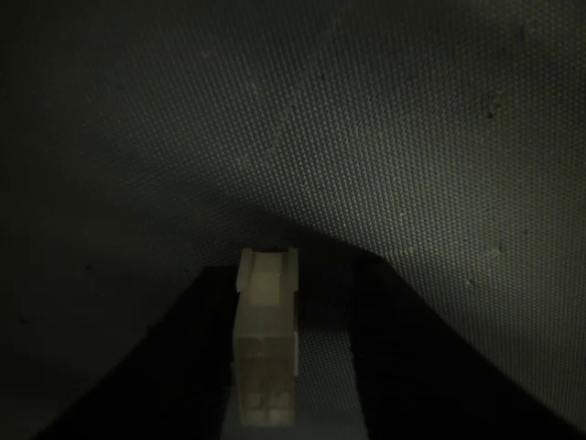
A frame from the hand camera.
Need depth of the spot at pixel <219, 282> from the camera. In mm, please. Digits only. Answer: 106
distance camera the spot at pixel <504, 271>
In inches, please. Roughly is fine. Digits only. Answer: 5
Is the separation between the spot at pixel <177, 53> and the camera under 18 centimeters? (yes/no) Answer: yes
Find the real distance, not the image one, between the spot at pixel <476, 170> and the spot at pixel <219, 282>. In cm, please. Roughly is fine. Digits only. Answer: 5
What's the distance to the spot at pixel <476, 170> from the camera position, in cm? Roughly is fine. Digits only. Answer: 11
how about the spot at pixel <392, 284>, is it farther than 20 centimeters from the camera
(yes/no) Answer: no
